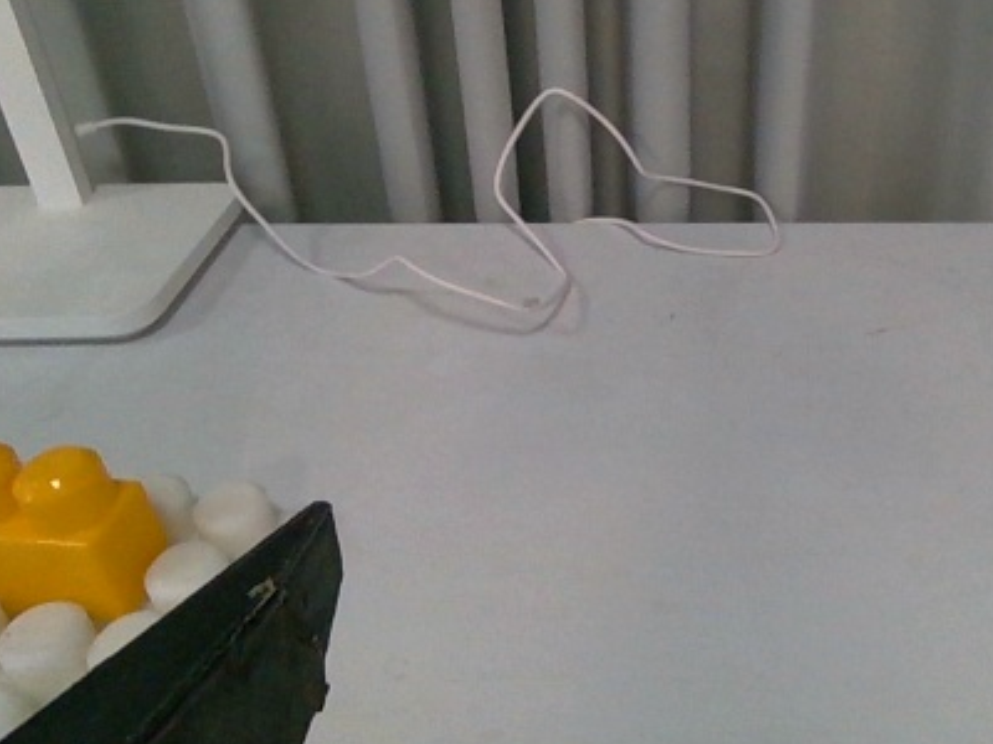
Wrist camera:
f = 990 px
The yellow block: nearer than 60 cm to the end effector's fingertips? Yes or no?

yes

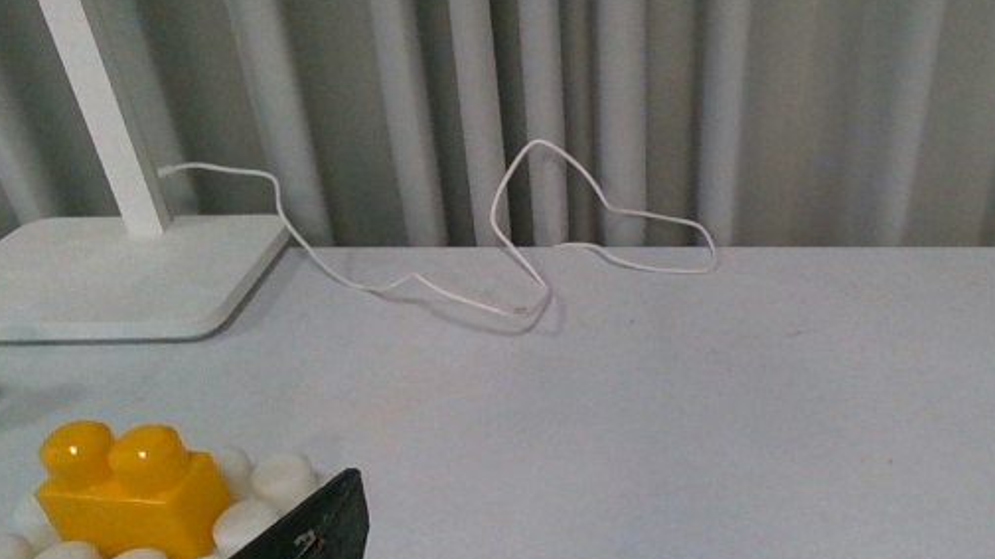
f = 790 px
The yellow block: nearer than 60 cm to the end effector's fingertips? Yes or no?

yes

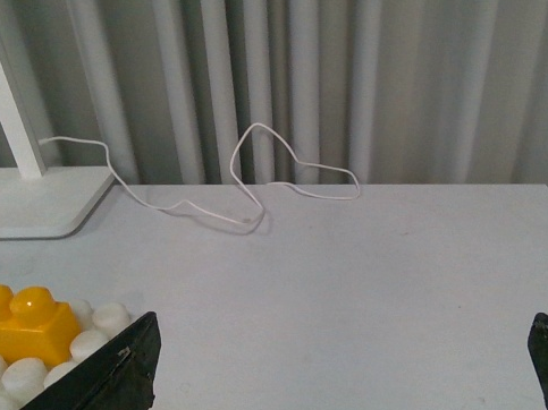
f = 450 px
The yellow block: nearer than 10 cm to the end effector's fingertips? Yes or no?

no

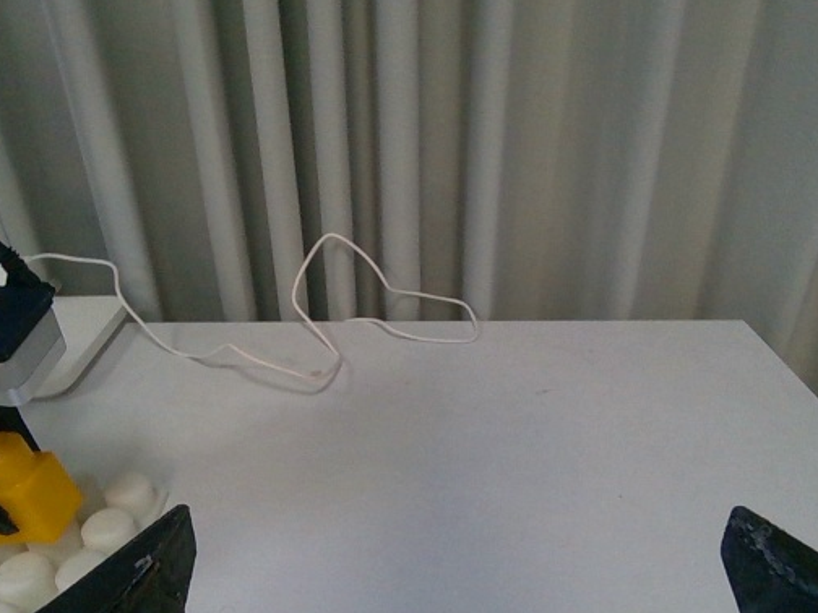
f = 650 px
The yellow block: nearer than 40 cm to the end effector's fingertips? Yes or no?

yes

